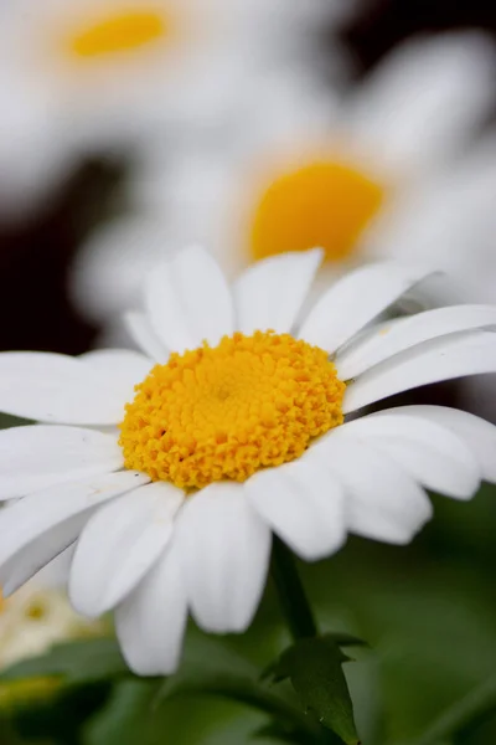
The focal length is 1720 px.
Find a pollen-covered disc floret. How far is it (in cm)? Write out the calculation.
Position in the image: (231, 409)
Edges: (122, 446), (335, 374)
Size in pixels = sqrt((335 - 122)**2 + (446 - 374)**2) = 225 px
Real size ~ 1.6 cm
Distance = focal length * real size / size in pixels = 1720 * 1.6 / 225 = 12.2 cm
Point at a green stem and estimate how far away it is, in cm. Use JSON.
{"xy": [292, 592], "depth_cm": 12.4}
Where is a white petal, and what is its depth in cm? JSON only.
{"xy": [223, 556], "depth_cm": 10.9}
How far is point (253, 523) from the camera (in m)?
0.11
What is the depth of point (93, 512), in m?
0.12
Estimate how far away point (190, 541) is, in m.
0.11
